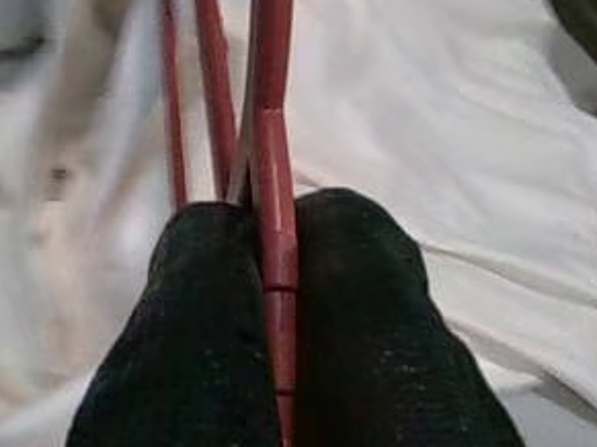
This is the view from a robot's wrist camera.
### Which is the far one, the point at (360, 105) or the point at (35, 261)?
Farther: the point at (360, 105)

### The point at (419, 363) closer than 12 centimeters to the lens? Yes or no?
yes

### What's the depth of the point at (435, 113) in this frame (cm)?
49.8 centimeters from the camera.

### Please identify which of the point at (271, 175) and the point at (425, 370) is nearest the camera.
It looks like the point at (425, 370) is nearer.

